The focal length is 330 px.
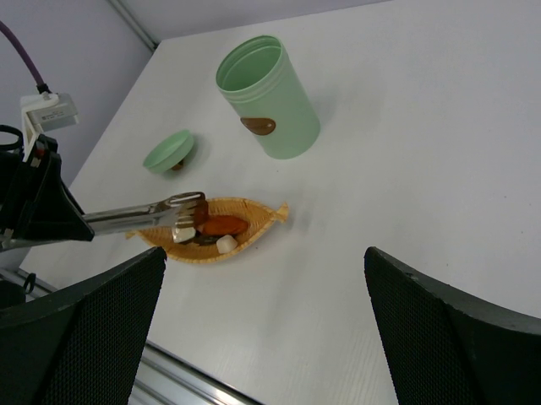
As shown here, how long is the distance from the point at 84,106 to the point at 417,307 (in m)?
0.978

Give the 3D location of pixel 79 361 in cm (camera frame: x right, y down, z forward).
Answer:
(-4.9, 4.0, 8.4)

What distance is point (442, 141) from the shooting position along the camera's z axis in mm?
442

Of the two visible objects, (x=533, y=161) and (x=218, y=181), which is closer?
(x=533, y=161)

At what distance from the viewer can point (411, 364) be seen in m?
0.101

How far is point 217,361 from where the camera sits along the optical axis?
0.435 metres

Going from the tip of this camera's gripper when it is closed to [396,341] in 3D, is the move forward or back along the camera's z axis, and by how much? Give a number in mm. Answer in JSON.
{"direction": "back", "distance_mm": 37}

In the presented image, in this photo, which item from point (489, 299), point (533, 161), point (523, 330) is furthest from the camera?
point (533, 161)

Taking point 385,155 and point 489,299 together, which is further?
point 385,155

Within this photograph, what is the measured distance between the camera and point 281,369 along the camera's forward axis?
396 millimetres

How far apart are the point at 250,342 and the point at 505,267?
0.308m

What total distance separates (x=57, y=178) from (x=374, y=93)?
460mm

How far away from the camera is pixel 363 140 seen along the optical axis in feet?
1.629

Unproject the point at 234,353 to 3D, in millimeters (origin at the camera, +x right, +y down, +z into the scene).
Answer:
(-47, 194, 429)

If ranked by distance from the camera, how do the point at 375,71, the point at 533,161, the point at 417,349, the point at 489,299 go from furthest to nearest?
the point at 375,71 → the point at 533,161 → the point at 489,299 → the point at 417,349

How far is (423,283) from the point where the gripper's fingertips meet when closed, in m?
0.071

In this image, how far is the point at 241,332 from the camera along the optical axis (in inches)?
17.30

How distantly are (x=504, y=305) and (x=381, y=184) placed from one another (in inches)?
7.73

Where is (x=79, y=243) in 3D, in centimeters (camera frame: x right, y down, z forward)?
(-39.7, 7.9, 68.1)

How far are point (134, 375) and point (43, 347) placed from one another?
0.187ft

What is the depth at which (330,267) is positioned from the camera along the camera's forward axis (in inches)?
16.85

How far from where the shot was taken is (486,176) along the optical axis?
0.396 metres

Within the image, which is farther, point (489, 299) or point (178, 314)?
point (178, 314)

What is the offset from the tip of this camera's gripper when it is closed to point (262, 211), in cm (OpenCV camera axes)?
(-0.8, -1.2, 32.1)

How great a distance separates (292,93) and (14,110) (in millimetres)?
674

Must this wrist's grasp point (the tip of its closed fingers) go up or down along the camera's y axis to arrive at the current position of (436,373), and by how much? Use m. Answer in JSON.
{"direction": "down", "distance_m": 0.024}

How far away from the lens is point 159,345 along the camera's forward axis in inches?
19.10
